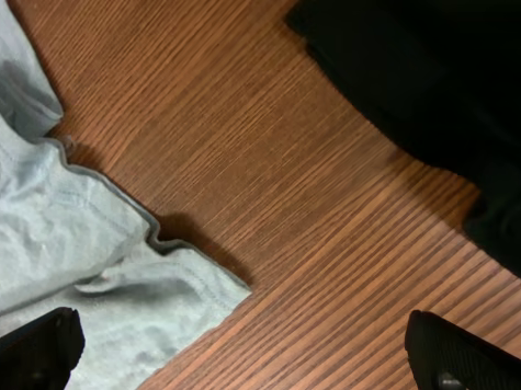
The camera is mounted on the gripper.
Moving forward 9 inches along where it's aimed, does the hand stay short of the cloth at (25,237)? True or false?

False

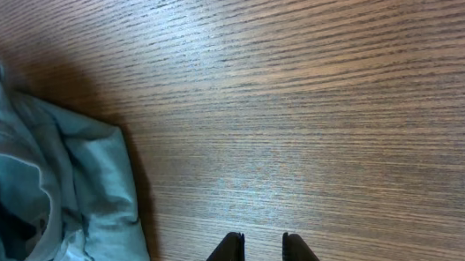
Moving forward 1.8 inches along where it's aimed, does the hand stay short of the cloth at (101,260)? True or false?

True

